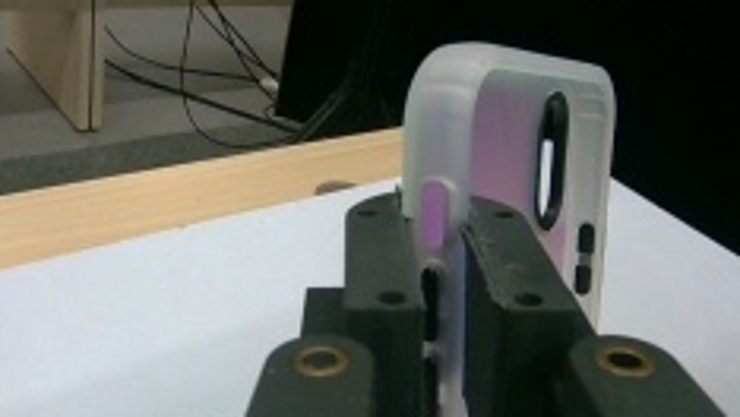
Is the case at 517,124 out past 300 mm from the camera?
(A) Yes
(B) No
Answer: B
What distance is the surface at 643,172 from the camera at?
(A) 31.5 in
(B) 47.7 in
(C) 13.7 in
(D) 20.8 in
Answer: B
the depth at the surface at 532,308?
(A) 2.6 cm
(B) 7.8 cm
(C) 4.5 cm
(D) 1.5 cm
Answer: B
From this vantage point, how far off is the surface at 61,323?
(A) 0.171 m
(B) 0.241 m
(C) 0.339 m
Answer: C
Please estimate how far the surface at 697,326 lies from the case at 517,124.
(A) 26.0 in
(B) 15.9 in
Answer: B
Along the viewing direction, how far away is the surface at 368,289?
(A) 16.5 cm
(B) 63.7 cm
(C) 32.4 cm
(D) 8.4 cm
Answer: D
